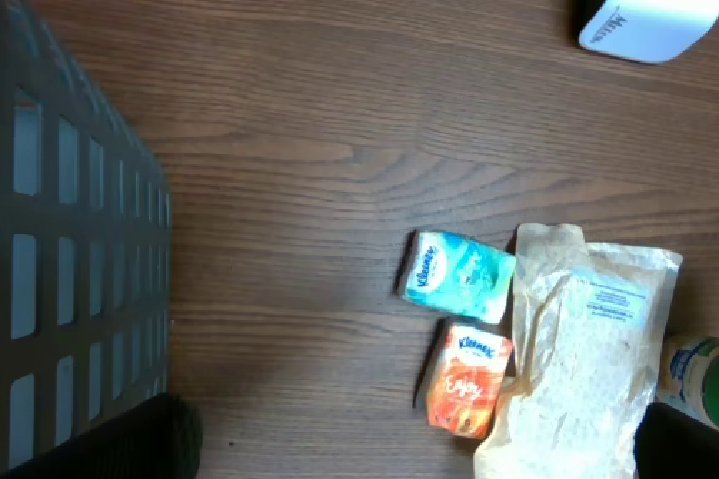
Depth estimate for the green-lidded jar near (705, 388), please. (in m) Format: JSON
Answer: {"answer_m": 0.331}
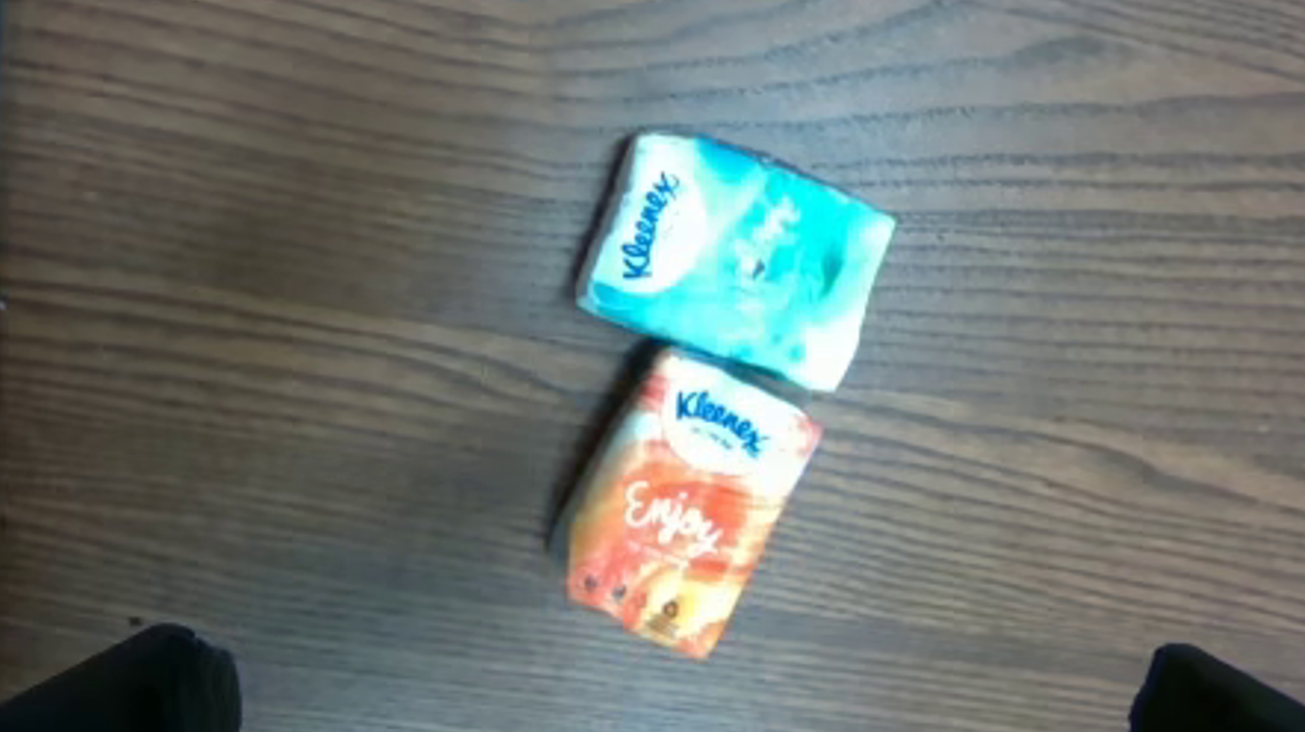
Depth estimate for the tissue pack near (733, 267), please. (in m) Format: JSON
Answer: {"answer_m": 0.257}
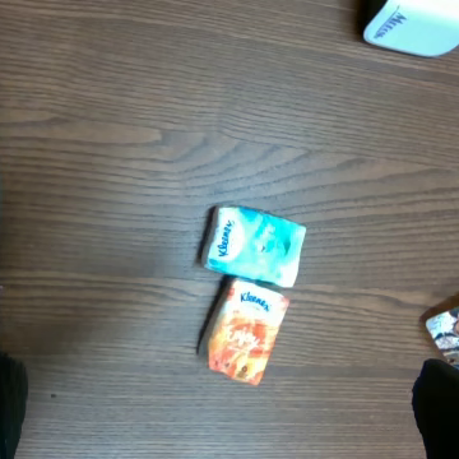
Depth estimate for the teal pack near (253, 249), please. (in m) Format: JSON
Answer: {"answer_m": 0.327}
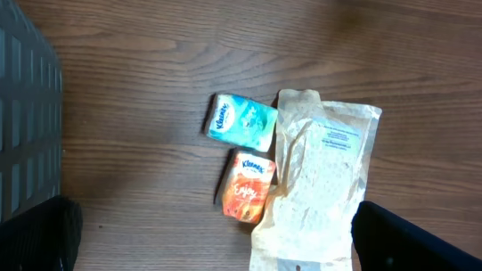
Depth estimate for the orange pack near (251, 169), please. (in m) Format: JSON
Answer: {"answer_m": 0.333}
